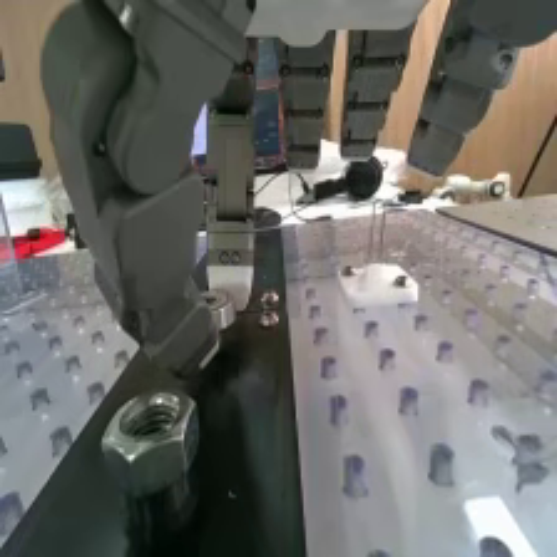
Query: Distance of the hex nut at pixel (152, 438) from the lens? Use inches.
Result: Approx. 2.8 in
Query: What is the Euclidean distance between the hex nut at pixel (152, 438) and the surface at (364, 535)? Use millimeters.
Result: Approx. 51 mm
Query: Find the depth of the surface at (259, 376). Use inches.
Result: Approx. 4.8 in
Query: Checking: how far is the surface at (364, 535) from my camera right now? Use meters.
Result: Approx. 0.078 m
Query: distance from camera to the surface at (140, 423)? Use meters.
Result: Approx. 0.082 m
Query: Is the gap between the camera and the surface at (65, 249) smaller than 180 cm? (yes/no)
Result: Yes
